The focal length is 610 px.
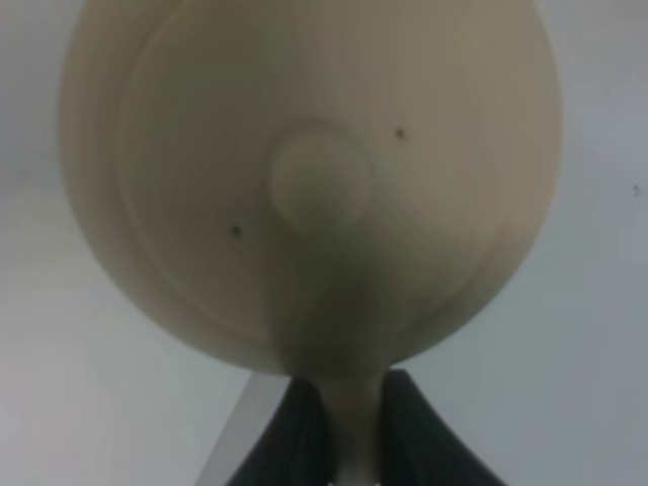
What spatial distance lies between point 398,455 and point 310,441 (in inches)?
0.52

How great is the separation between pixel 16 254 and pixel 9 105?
0.059 meters

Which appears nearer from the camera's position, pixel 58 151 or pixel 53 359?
pixel 58 151

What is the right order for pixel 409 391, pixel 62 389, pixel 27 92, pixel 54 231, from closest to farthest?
pixel 409 391
pixel 27 92
pixel 54 231
pixel 62 389

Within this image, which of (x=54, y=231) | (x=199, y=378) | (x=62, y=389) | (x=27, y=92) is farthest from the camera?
(x=199, y=378)

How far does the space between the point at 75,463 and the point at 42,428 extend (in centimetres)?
5.4

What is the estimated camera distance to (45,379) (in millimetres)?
264

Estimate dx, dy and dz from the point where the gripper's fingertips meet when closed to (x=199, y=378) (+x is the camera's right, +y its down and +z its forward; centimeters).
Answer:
(-7.5, 4.7, 23.5)

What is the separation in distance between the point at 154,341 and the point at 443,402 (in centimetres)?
14.8

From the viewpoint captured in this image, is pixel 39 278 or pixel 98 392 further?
pixel 98 392

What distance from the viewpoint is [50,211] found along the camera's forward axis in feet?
0.663

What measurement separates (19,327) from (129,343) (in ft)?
0.202

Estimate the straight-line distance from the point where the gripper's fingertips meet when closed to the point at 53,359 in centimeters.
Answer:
18.1

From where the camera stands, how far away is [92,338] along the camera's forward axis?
0.871 feet

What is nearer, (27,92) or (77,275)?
(27,92)

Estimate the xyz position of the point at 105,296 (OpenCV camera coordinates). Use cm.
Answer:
(-8.9, 2.1, 25.1)

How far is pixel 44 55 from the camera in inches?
6.46

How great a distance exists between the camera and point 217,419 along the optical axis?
411 millimetres

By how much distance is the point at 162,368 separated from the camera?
32.1cm

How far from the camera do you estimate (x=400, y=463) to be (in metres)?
0.091

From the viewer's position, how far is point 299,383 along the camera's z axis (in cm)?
11.1

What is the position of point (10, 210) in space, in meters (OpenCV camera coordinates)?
(-0.097, -0.010, 0.192)

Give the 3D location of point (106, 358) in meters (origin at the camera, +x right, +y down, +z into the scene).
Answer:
(-0.100, 0.052, 0.283)

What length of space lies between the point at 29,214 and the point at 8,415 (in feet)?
0.371

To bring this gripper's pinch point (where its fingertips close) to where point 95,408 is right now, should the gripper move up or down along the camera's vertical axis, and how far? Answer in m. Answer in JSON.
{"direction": "down", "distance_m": 0.051}

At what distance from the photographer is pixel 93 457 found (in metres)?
0.340
